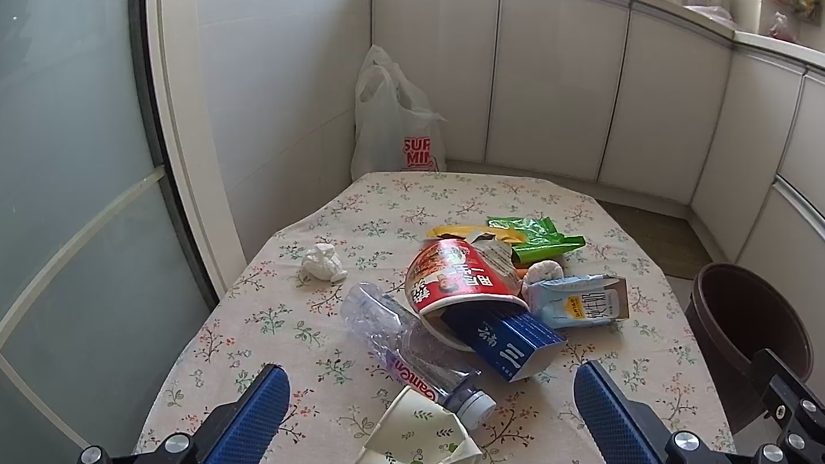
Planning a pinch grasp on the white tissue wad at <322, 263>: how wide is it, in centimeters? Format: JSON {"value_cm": 5}
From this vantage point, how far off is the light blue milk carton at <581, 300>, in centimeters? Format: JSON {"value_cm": 38}
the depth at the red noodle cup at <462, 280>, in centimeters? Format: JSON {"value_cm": 31}
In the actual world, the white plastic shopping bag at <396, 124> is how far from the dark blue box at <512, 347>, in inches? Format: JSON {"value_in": 32}
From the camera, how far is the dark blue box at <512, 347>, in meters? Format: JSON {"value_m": 0.30}
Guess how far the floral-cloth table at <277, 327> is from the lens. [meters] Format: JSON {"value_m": 0.38}
